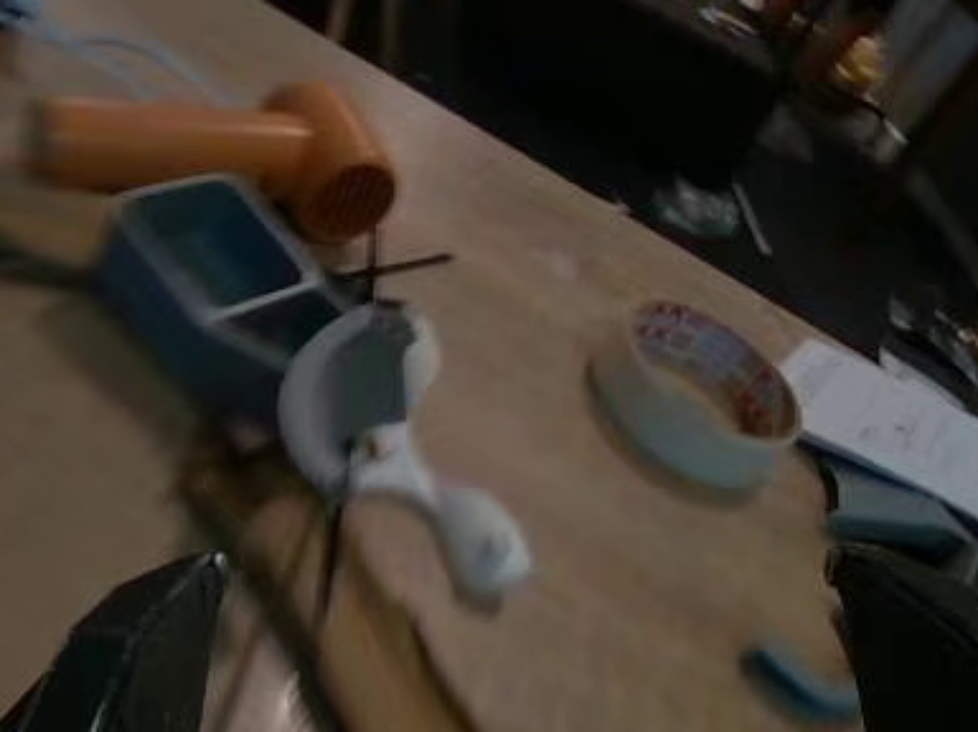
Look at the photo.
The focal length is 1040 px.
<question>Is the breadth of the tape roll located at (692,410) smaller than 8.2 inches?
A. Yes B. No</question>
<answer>A.</answer>
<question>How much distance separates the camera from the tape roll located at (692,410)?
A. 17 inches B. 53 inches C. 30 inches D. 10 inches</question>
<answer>A.</answer>
